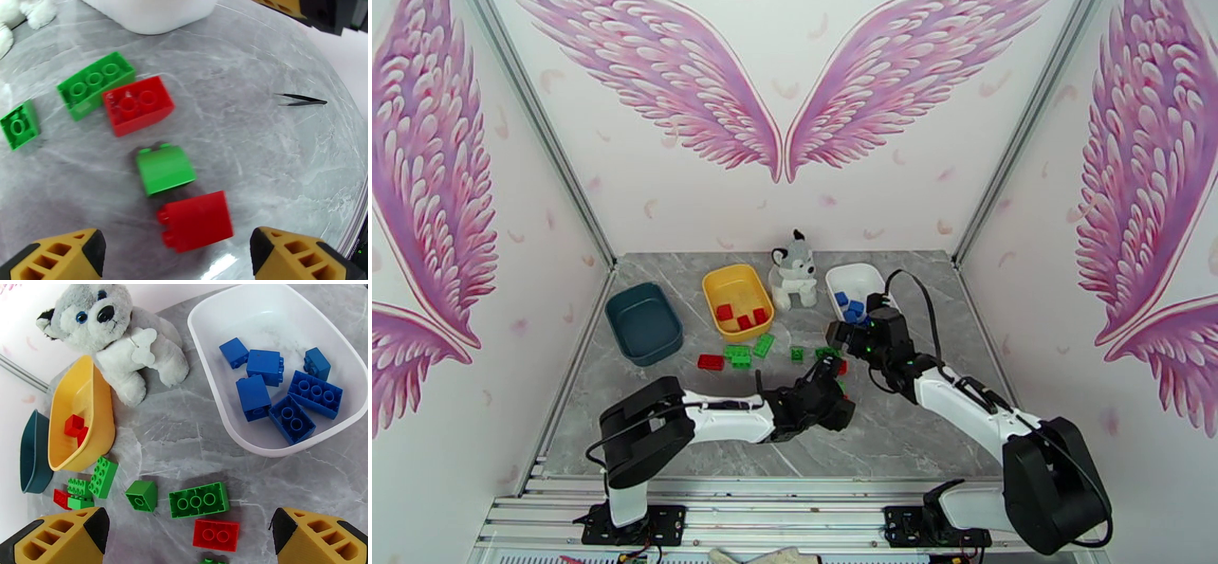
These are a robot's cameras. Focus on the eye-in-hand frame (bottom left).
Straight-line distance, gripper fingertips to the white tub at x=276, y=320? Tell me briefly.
roughly 29.9 centimetres

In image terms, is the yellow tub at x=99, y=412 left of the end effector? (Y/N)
Y

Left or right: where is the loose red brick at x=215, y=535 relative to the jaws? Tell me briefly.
right

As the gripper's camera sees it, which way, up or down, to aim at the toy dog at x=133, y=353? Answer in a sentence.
Move up in the image.

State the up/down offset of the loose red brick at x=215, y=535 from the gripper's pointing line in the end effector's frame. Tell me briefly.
Approximately 9.6 centimetres down.

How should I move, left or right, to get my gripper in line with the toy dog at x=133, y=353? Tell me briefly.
Left.

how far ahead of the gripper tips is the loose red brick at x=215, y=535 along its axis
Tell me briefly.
About 4.6 centimetres.

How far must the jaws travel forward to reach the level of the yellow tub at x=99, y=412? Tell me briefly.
20.1 centimetres forward.

